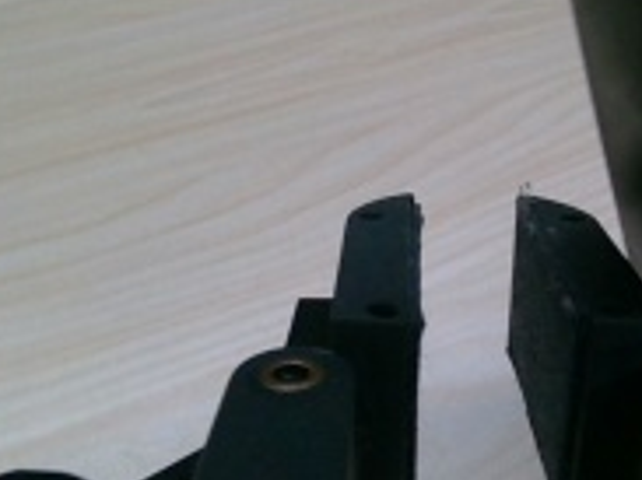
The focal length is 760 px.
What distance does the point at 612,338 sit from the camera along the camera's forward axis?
0.079 meters

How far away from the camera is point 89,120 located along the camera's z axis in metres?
0.327

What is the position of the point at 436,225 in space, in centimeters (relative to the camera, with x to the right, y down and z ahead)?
(4.5, -0.5, 29.2)

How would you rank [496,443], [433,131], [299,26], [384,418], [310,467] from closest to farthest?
[310,467]
[384,418]
[496,443]
[433,131]
[299,26]

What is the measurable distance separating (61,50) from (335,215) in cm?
15.4

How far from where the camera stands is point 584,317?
0.264 ft

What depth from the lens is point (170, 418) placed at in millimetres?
243

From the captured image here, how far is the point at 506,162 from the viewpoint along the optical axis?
314 mm

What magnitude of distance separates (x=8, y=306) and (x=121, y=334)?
4.0 centimetres

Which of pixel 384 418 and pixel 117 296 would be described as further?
pixel 117 296

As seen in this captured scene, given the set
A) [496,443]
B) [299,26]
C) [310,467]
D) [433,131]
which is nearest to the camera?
[310,467]

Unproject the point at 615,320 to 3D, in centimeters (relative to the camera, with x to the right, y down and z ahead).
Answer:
(3.2, 0.9, 7.9)

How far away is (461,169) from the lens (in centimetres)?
31.2

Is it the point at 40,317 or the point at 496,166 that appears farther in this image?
the point at 496,166

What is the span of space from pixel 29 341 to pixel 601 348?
0.221 m

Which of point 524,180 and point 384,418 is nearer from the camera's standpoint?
point 384,418

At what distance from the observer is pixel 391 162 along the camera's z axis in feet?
1.028

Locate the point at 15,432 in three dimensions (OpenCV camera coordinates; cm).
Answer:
(-9.1, 5.8, 24.0)

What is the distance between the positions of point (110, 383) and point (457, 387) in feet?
0.366

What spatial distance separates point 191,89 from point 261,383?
0.925ft

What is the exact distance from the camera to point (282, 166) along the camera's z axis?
0.312 metres

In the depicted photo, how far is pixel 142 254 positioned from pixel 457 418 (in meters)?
0.127

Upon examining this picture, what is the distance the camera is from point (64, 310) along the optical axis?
10.56 inches
